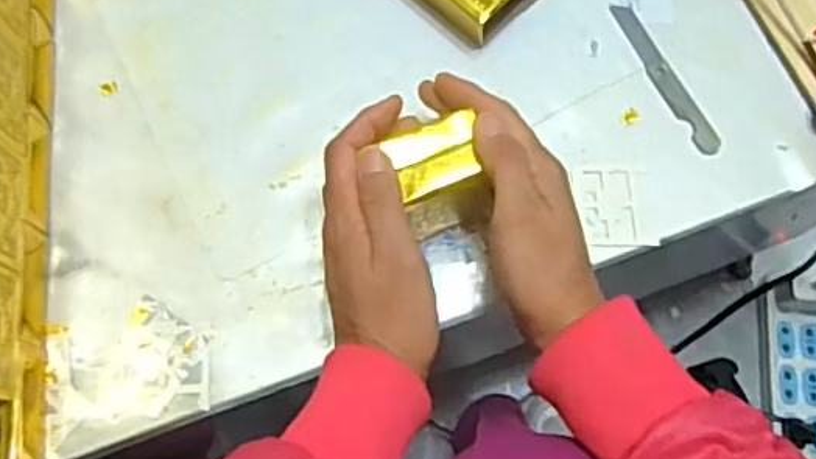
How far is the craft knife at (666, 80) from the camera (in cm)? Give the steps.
Opposite edges: (614, 5), (715, 155)
Real size across the view ≈ 11.5 cm
Size in the image = sqrt((715 - 614)^2 + (155 - 5)^2) = 181 px
Focal length ≈ 890 px
Distance = focal length * real size / size in the image = 890 * 11.5 / 181 = 56.5 cm
